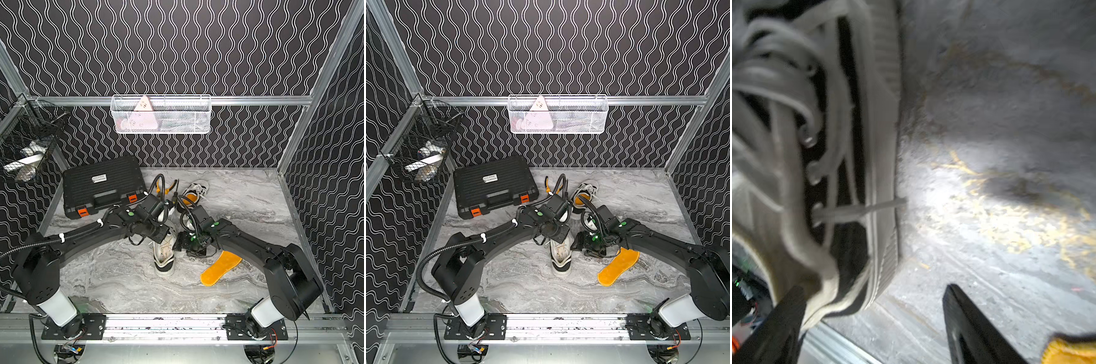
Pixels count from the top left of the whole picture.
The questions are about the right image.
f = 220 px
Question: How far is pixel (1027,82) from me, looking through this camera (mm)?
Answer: 111

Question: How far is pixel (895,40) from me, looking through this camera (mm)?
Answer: 116

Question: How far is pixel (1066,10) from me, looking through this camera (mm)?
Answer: 99

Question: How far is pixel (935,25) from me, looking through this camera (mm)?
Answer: 116

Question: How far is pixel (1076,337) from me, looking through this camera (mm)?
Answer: 145

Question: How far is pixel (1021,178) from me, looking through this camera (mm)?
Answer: 126

